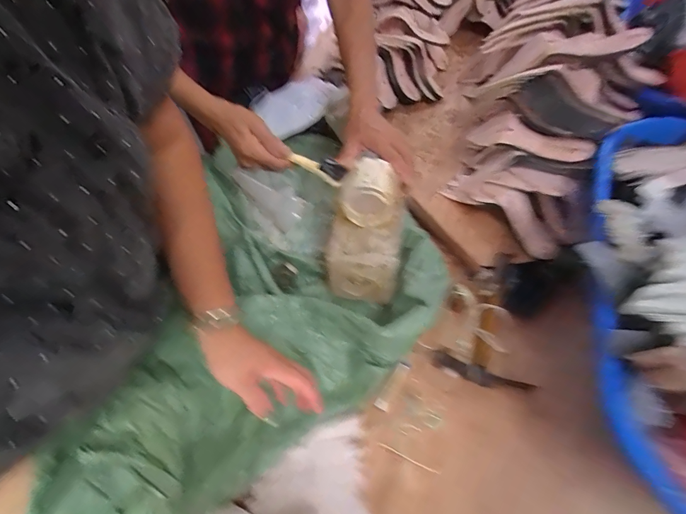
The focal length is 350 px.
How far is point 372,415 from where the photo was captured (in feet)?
1.65

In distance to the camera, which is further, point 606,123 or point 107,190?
point 606,123

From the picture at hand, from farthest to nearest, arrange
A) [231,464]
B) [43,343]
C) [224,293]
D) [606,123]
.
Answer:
[606,123], [231,464], [224,293], [43,343]

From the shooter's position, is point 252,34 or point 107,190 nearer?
point 107,190

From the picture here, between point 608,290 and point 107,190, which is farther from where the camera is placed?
point 608,290

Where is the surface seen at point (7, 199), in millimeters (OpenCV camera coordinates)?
(-160, -27, 168)

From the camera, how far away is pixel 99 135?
0.691ft

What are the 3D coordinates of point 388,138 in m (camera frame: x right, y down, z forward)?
(0.066, -0.172, 0.509)

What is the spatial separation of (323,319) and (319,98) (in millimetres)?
502

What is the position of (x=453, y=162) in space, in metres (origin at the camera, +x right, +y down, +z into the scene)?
(0.244, -0.210, 0.782)

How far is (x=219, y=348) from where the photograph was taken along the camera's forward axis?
387 mm

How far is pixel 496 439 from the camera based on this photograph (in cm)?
49.5

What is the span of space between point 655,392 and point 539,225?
358 mm

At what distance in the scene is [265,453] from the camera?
445 millimetres

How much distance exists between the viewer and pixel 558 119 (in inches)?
23.32

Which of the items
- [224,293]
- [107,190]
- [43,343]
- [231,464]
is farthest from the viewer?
[231,464]

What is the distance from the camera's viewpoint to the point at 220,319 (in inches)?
15.36

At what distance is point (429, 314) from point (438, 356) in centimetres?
9.9

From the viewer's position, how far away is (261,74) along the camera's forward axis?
0.78 meters

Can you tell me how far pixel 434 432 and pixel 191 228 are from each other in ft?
1.37

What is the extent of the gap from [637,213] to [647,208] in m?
0.02

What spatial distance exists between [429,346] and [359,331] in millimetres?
129

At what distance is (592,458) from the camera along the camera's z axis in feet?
1.57
